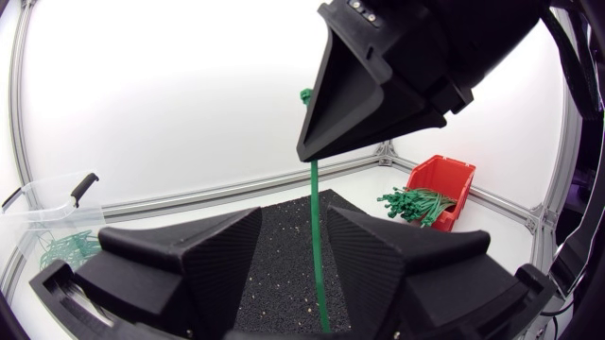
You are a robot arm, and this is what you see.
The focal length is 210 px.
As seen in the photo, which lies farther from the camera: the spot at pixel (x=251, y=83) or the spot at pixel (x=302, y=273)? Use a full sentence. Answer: In this photo, of the spot at pixel (x=251, y=83) and the spot at pixel (x=302, y=273), the more distant one is the spot at pixel (x=251, y=83).
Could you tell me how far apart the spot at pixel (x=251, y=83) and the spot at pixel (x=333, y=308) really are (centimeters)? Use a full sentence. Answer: A straight line from the spot at pixel (x=251, y=83) to the spot at pixel (x=333, y=308) would be 54.5 centimeters long.
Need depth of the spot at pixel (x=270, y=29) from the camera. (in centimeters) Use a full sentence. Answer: The z-distance from the camera to the spot at pixel (x=270, y=29) is 53.4 centimeters.
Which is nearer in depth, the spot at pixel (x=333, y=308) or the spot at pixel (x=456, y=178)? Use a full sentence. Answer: The nearer to the camera, of the spot at pixel (x=333, y=308) and the spot at pixel (x=456, y=178), is the spot at pixel (x=333, y=308).
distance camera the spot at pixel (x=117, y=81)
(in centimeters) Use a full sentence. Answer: The spot at pixel (x=117, y=81) lies at roughly 38.0 centimeters from the camera.
